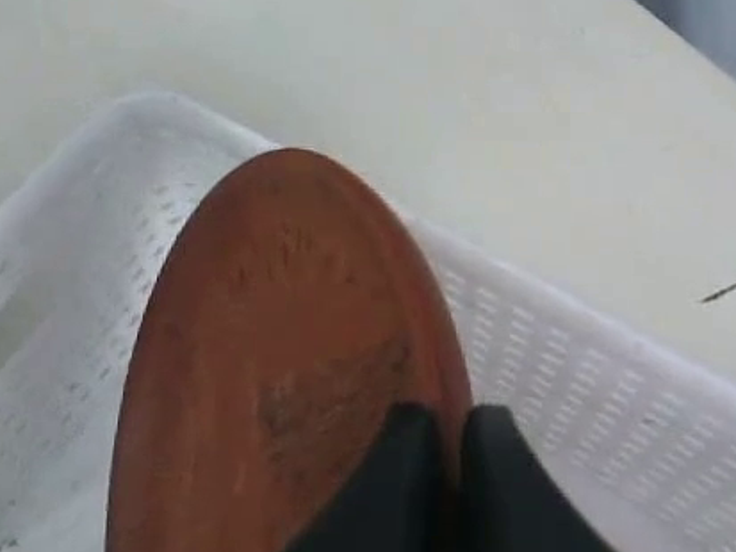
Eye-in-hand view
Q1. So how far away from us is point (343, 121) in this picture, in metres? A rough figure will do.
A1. 0.34

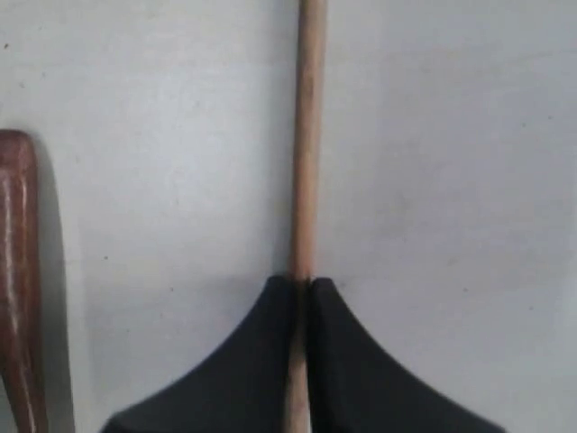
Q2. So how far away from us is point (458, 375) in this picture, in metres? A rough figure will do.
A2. 0.13

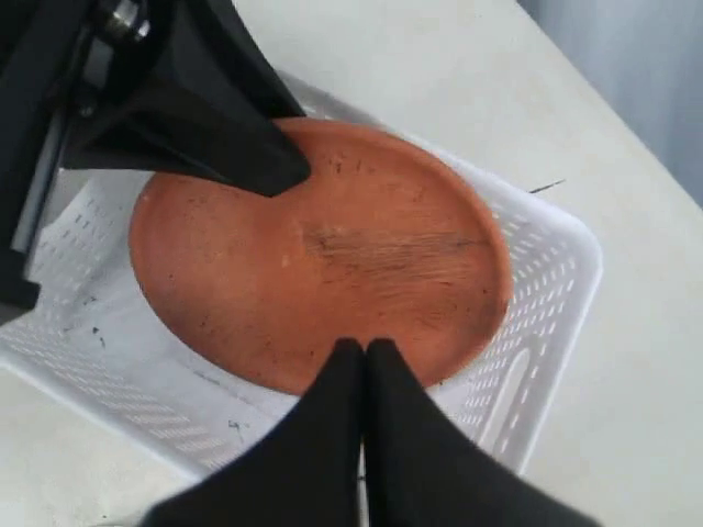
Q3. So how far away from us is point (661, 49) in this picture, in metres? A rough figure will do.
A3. 0.63

